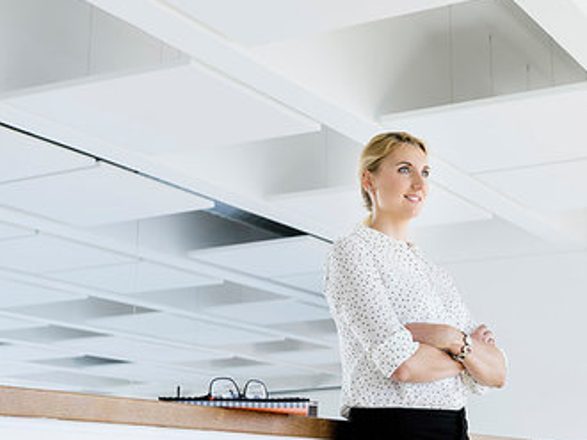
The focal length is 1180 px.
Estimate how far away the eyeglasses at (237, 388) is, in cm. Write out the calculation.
Opposite edges: (207, 387), (268, 389)
Actual size ≈ 12.0 cm
Size in pixels = √((268 − 207)² + (389 − 387)²) = 61 px
Depth = focal length × actual size ÷ size in pixels = 1180 × 12.0 ÷ 61 = 232.1 cm
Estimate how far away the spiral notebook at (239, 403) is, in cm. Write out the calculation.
Opposite edges: (160, 397), (317, 410)
Actual size ≈ 32.0 cm
Size in pixels = √((317 − 160)² + (410 − 397)²) = 158 px
Depth = focal length × actual size ÷ size in pixels = 1180 × 32.0 ÷ 158 = 239.0 cm
